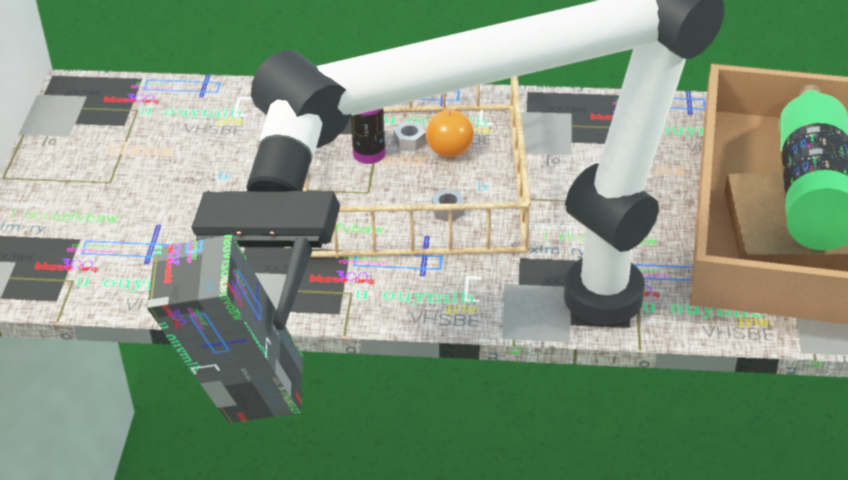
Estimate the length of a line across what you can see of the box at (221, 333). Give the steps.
Actual size ~ 9.7 cm
Edge pixels: (182, 356), (272, 303)
Size in pixels = sqrt((272 - 182)**2 + (356 - 303)**2) = 104 px
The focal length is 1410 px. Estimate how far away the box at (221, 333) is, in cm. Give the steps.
Depth = focal length * actual size / size in pixels = 1410 * 9.7 / 104 = 131.5 cm
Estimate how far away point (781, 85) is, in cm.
193.2
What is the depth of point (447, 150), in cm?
188.9
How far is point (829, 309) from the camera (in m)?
1.666
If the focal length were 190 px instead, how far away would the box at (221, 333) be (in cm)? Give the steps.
Depth = focal length * actual size / size in pixels = 190 * 9.7 / 104 = 17.7 cm
